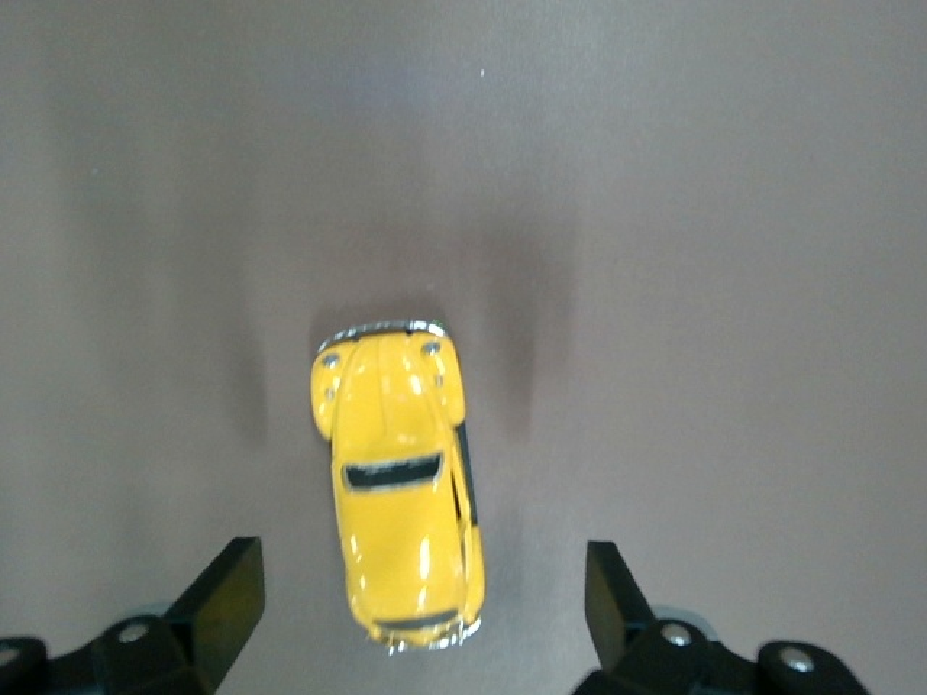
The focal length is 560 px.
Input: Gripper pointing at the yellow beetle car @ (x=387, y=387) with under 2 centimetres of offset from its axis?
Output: no
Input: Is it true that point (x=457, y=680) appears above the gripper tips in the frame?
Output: no
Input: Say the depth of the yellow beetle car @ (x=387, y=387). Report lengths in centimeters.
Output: 16.5
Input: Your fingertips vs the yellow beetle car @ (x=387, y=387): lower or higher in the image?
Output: lower
